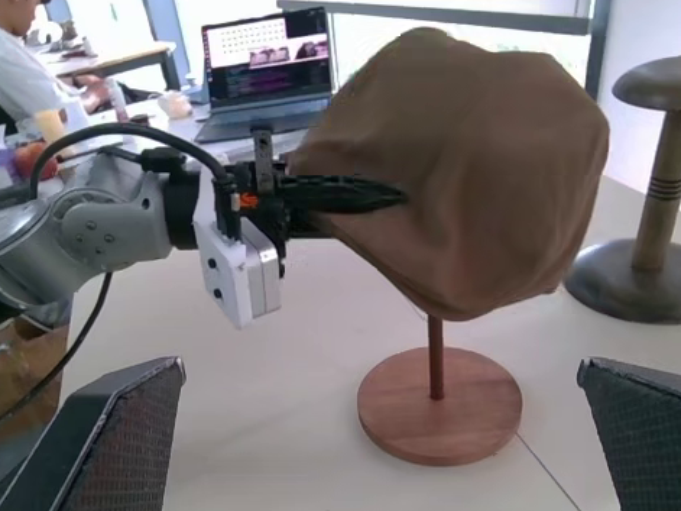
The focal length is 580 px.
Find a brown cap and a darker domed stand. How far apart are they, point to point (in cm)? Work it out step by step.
Brown cap: at (492, 141), depth ≈ 34.7 cm
Darker domed stand: at (644, 280), depth ≈ 58.4 cm
Offset across the image ≈ 24.0 cm
Depth offset = 58.4 - 34.7 = 23.7 cm
Total distance = √(offset across the image² + depth offset²) = √(24.0² + 23.7²) = 33.7 cm
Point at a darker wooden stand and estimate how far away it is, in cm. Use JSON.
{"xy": [438, 406], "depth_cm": 48.4}
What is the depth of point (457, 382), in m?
0.502
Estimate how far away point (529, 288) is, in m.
0.359
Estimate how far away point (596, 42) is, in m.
1.003
